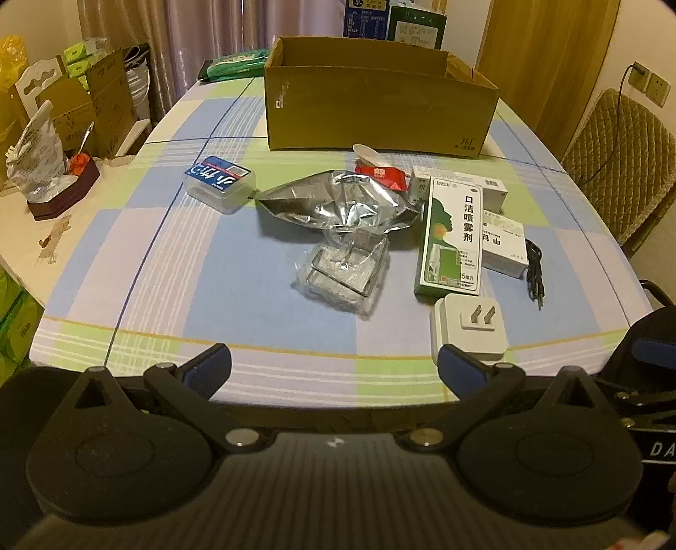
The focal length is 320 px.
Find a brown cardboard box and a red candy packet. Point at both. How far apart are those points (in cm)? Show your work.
Brown cardboard box: pixel (332, 92), depth ~ 35.5 cm
Red candy packet: pixel (388, 174), depth ~ 36.8 cm
Gap in the image plane ~ 12.9 cm
Depth gap = 36.8 - 35.5 = 1.3 cm
Distance = sqrt(gap in the image plane**2 + depth gap**2) = sqrt(12.9**2 + 1.3**2) = 13.0 cm
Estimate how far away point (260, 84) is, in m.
0.58
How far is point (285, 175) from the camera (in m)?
0.39
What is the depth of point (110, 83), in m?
0.81
